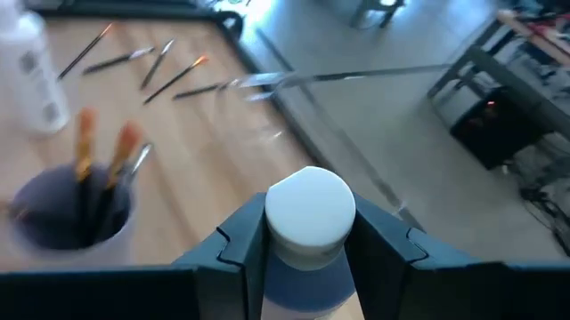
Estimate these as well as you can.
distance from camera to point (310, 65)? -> 234.7 centimetres
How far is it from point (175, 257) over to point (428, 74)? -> 337.9 centimetres
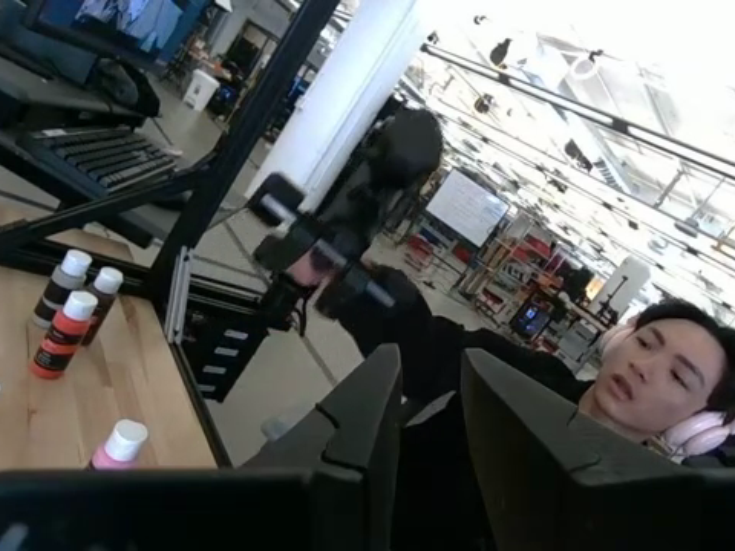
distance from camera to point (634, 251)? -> 395.3 centimetres
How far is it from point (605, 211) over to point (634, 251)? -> 40.0 centimetres
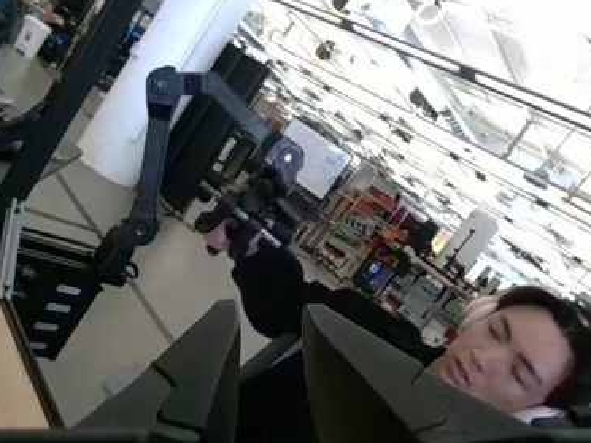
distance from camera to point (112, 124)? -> 328.7 centimetres
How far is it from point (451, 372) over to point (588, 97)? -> 352.1 centimetres
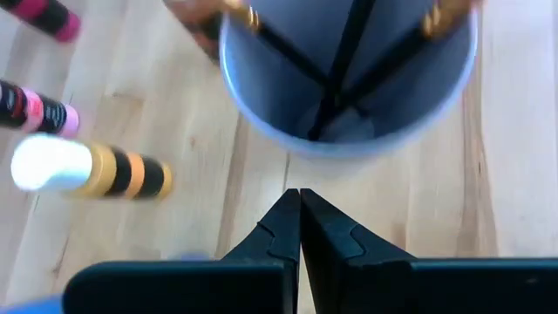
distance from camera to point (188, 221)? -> 22.1 centimetres
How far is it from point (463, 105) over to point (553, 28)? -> 8.2 centimetres
